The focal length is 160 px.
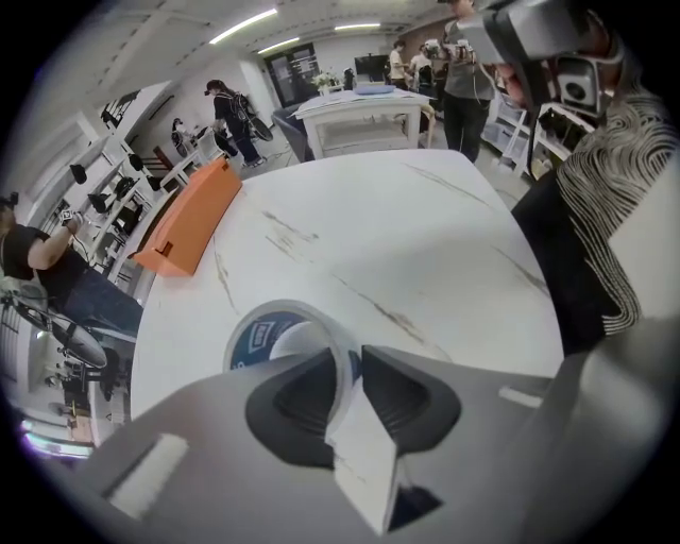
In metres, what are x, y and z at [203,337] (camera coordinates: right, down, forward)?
(-0.180, 0.086, 0.160)

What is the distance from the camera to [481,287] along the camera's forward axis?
0.131m

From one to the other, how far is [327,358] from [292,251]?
0.140m

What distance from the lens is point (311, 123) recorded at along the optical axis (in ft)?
1.862

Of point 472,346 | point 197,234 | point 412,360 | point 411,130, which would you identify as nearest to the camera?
point 412,360

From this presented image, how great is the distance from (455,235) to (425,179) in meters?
0.117

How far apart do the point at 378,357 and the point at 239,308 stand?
166mm

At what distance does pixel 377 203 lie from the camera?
0.677 ft

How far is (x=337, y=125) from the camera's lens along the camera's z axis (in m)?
0.896

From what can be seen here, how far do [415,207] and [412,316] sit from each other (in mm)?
141

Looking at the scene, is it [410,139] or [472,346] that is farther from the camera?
[410,139]

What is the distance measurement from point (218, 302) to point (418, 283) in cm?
24.3

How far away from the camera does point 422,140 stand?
0.965m

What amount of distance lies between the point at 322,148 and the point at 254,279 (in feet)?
2.750

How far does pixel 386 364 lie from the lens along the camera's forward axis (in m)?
0.082

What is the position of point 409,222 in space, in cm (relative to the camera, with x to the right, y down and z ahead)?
(8.2, -5.9, 18.2)

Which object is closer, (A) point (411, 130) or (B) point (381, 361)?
(B) point (381, 361)

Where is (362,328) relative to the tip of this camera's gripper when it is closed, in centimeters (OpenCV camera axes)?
(1.0, -0.2, 2.7)

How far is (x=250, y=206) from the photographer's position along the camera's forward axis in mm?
267

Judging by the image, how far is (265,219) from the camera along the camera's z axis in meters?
0.237

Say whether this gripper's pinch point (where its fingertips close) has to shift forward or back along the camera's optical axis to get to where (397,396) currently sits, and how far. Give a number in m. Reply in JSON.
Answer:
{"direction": "back", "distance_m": 0.041}

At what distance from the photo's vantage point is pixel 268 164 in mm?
2131

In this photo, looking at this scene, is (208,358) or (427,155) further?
(427,155)

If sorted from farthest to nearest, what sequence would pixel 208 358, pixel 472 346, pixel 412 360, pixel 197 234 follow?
1. pixel 197 234
2. pixel 208 358
3. pixel 472 346
4. pixel 412 360

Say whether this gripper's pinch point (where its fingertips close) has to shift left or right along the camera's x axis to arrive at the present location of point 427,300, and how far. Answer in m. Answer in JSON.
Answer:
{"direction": "right", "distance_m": 0.072}

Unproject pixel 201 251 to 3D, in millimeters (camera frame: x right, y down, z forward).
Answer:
(-252, -36, 231)

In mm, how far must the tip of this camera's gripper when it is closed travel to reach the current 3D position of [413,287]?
80
